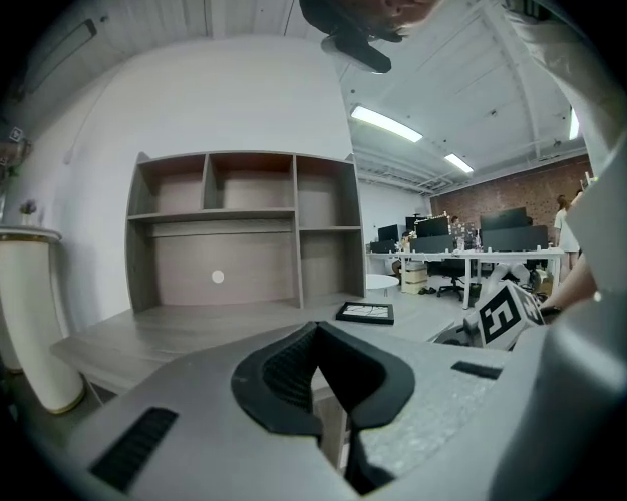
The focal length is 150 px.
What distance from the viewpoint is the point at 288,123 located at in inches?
24.24

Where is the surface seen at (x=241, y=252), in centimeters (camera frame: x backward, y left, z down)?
(-56.2, 28.4, 0.7)

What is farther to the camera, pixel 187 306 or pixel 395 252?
pixel 395 252

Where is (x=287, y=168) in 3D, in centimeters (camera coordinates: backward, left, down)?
(-58.6, 11.0, -34.6)

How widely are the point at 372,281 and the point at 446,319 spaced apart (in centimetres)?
81.8

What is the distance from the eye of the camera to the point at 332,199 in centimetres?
67.8

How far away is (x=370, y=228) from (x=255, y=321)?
4.000m

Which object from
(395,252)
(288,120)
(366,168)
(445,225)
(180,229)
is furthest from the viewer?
(366,168)

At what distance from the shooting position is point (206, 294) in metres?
0.515

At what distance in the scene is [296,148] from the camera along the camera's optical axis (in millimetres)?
628

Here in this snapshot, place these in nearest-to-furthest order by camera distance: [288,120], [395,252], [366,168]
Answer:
1. [288,120]
2. [395,252]
3. [366,168]

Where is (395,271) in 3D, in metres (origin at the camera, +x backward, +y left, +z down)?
(-3.471, -2.033, 0.517)

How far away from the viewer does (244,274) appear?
0.565 meters

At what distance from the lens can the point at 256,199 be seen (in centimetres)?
58.3

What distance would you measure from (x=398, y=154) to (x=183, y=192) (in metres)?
3.753

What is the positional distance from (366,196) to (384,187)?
2.584 feet

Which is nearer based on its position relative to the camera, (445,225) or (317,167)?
(317,167)

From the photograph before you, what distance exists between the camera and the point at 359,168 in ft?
11.491

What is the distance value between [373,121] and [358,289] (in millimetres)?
2040

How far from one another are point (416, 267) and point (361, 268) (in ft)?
8.354

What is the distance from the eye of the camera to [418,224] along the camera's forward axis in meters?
2.324

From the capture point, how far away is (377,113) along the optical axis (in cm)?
132.6

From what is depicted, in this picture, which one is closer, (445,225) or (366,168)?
(445,225)
